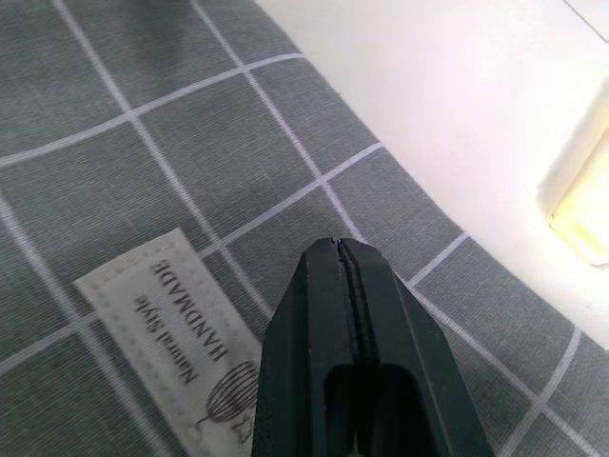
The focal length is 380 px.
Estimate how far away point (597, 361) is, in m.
0.101
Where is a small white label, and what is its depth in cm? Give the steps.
Location: (166, 333)
Opposite edges: (143, 381), (239, 316)
Apparent size = √((239 − 143)² + (381 − 316)²) = 116 px
Real size ≈ 2.5 cm
Distance = focal length × real size ÷ apparent size = 380 × 2.5 ÷ 116 = 8.2 cm
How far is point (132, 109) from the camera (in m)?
0.105
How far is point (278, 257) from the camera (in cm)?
10.1
